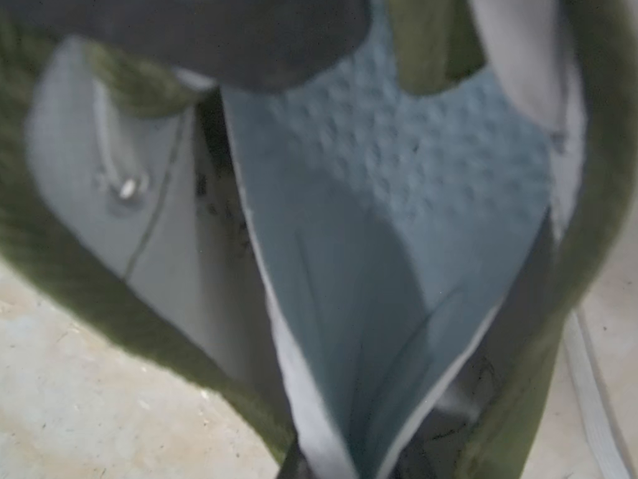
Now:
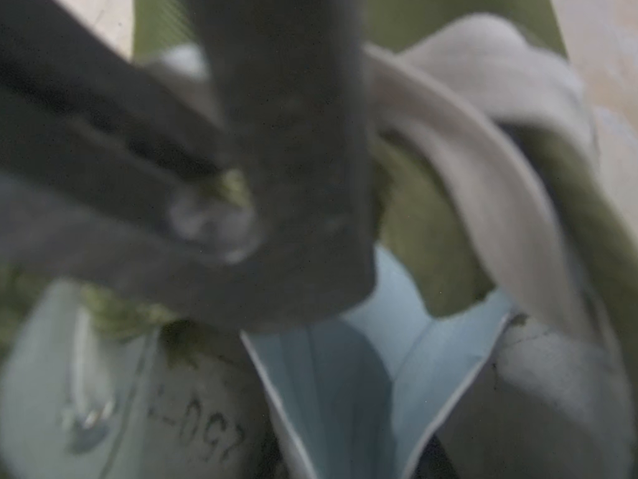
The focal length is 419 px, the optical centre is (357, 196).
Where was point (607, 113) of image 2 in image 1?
out of view
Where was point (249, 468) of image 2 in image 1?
moved
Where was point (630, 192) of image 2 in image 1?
out of view
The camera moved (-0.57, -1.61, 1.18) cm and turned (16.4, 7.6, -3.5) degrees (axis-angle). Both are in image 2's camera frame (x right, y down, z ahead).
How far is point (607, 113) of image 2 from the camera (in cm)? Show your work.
In image 1: out of view, so can't triangulate
Estimated depth ≈ 14.2 cm
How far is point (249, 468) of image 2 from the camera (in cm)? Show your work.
In image 1: it moved, so can't triangulate
Estimated depth ≈ 8.9 cm
